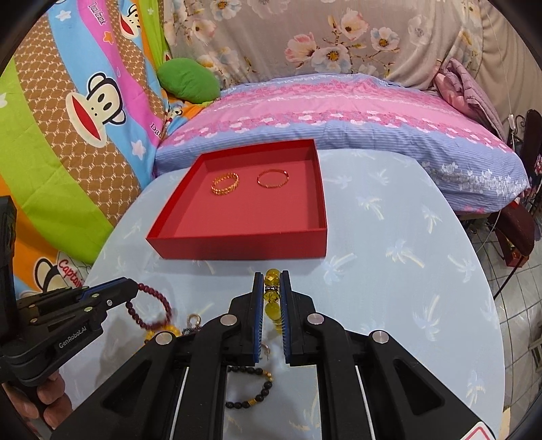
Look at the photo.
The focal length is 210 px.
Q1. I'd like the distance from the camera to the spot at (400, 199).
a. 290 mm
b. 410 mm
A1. a

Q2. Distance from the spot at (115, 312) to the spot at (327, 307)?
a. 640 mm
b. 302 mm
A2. b

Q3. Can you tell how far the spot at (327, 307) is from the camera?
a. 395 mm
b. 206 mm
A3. b

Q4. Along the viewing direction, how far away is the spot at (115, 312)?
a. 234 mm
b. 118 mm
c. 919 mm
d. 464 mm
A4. a

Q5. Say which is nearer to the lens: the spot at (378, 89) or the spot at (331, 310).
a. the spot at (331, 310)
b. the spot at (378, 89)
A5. a

